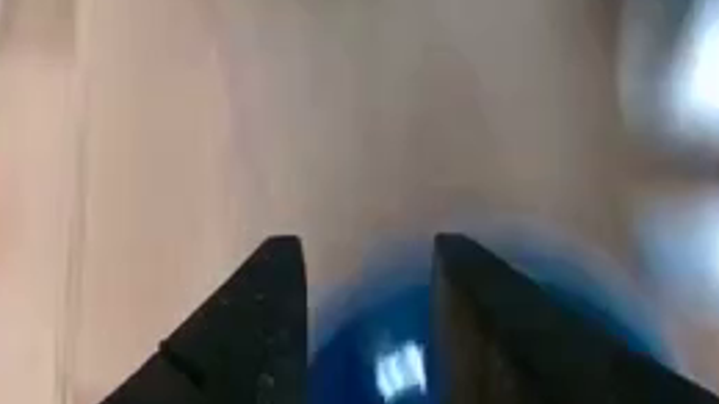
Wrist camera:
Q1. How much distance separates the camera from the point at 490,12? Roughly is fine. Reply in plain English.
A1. Roughly 272 mm.

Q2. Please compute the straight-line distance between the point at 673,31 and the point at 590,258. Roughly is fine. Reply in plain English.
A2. Roughly 102 mm in a straight line.

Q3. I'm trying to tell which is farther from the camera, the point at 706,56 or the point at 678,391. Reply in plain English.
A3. I'd go with the point at 706,56.

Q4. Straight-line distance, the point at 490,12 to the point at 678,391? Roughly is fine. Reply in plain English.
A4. Roughly 213 mm.

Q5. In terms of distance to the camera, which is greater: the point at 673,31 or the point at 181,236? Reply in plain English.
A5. Farther: the point at 181,236

